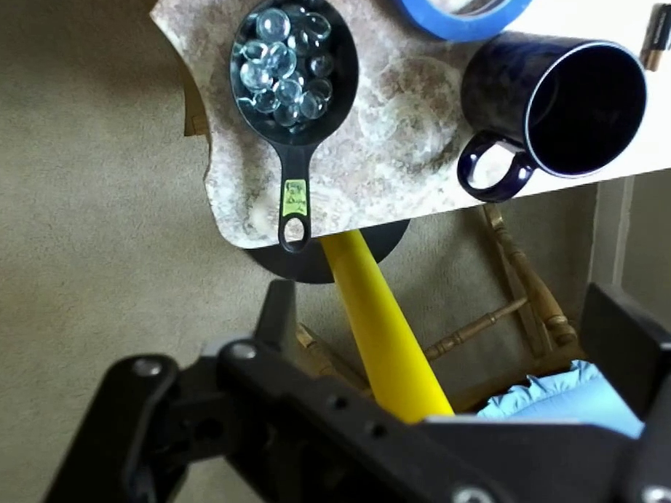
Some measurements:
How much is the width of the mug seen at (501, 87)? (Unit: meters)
0.081 m
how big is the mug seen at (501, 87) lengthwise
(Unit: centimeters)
11.6 cm
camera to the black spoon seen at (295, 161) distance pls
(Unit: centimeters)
35.5 cm
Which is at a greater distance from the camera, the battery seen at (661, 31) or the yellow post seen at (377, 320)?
The yellow post
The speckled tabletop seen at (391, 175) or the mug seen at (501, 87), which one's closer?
The mug
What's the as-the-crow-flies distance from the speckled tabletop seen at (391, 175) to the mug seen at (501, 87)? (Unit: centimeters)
10.8 cm
